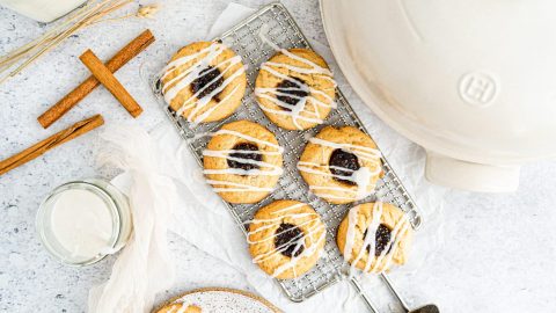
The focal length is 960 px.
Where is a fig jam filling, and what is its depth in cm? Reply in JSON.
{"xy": [343, 164], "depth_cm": 75.7}
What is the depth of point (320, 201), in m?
0.781
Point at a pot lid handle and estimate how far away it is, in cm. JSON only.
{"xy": [470, 174], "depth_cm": 64.9}
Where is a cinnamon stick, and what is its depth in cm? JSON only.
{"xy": [94, 81], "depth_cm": 75.5}
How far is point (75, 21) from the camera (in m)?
0.752
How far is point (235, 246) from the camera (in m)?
0.780
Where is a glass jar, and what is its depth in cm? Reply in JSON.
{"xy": [83, 221], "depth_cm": 74.8}
